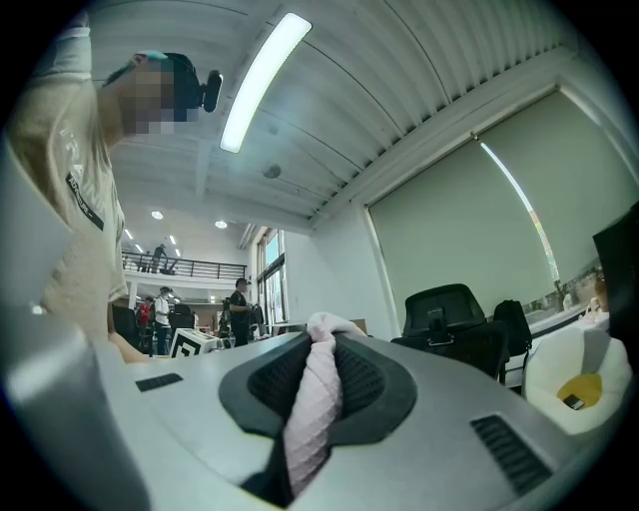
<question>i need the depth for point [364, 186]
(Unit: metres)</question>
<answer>~2.006 m.</answer>
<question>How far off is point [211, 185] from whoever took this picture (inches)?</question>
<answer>~69.4 in.</answer>
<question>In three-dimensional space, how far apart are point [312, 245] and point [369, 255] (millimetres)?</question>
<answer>~1366 mm.</answer>
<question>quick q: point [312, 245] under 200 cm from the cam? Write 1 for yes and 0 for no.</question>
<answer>0</answer>
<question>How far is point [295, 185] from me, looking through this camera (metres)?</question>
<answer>~2.114 m.</answer>
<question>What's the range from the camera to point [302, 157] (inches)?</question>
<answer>~66.3 in.</answer>
